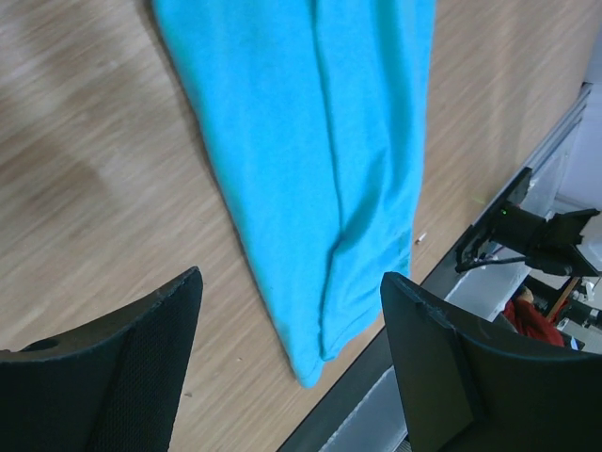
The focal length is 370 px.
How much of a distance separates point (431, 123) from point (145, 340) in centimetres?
31.5

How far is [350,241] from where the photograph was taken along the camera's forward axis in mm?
307

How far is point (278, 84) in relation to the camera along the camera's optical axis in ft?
0.656

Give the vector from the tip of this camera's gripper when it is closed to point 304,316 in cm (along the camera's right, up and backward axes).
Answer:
(0.5, -5.8, -16.9)

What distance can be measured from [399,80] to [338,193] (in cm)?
8.9

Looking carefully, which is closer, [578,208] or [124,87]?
[124,87]

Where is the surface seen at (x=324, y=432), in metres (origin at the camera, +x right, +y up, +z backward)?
(0.030, -0.276, -0.496)

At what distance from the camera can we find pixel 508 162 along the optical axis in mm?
529

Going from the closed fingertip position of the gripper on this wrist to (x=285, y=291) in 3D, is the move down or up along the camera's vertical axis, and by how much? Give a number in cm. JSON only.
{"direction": "down", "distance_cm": 3.0}

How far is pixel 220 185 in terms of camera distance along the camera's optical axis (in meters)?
0.205

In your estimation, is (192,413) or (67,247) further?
(192,413)

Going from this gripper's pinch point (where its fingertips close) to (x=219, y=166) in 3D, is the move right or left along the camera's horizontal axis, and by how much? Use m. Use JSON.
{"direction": "left", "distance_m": 0.040}

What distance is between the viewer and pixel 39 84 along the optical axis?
0.135 meters

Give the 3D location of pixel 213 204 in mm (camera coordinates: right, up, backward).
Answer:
(-50, 13, -212)

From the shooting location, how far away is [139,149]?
170 millimetres

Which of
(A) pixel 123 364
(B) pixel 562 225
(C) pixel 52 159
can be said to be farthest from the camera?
(B) pixel 562 225

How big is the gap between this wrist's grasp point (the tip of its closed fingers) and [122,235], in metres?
0.093

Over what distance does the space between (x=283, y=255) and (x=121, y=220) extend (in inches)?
4.55

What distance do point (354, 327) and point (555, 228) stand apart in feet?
1.080

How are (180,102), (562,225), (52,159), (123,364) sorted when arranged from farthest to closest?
(562,225), (180,102), (52,159), (123,364)

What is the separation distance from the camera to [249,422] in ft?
1.161

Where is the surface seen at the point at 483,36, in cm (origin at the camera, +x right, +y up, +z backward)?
(16.4, 17.3, -32.9)

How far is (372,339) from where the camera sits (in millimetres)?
476

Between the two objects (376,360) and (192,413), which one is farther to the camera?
(376,360)

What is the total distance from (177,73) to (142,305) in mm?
112

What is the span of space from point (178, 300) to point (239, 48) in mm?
122

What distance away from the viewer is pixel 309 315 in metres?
0.325
